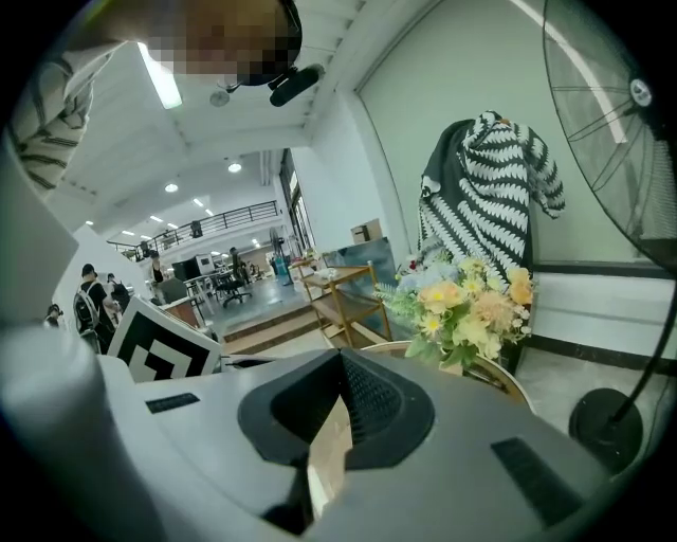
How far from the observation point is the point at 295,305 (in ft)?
6.780

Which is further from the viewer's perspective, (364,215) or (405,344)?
(364,215)

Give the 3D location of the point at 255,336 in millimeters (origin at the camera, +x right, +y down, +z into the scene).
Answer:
(-966, 744, 1654)

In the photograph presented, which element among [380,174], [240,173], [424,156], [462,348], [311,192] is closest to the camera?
[462,348]

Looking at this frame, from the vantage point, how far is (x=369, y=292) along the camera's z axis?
1372 mm

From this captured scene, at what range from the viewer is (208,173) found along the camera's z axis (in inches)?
159.68

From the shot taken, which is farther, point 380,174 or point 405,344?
point 380,174

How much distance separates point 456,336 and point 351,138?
1.930 m

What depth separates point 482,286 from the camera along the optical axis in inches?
7.65

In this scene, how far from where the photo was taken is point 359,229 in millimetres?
1621

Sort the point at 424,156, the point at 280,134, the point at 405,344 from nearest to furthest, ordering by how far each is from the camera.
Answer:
the point at 405,344, the point at 424,156, the point at 280,134

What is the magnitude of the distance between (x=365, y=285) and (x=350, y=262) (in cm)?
24.5

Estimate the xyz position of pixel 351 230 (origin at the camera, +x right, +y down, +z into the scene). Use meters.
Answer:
(0.160, -0.529, 1.996)

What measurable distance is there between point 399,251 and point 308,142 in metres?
2.282

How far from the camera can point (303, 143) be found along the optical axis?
2116 mm

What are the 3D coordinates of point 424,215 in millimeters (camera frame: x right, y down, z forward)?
(359, -237, 605)

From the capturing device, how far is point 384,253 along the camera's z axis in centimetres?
142.4

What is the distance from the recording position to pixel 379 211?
4.747 feet

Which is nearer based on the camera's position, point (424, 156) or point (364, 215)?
point (424, 156)

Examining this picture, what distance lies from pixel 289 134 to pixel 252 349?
298.4cm

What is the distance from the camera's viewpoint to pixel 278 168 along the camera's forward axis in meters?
4.906

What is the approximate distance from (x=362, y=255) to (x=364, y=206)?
0.638m

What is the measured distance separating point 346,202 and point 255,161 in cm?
518.3
